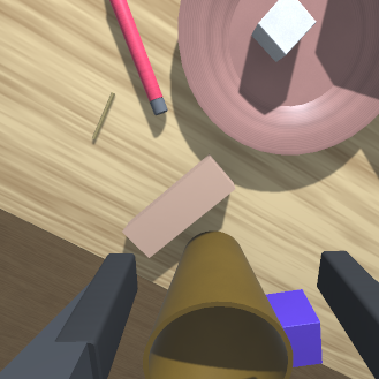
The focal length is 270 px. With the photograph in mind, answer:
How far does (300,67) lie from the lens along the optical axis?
206 mm

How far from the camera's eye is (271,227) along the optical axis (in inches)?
9.74

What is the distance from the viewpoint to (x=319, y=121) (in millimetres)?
209

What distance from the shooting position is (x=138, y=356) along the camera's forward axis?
1.25m

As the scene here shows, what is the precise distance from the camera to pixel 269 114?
0.699ft

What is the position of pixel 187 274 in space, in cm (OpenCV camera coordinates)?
(-0.1, 5.6, 17.9)

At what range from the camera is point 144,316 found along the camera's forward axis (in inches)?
46.82

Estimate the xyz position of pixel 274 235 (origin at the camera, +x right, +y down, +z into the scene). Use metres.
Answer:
(0.081, 0.043, 0.249)

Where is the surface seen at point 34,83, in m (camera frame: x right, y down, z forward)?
(-0.122, -0.084, 0.226)

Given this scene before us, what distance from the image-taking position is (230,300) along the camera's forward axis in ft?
0.46

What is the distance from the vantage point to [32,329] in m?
1.24

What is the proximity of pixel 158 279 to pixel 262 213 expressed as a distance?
0.12 m

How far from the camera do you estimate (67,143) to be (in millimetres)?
238
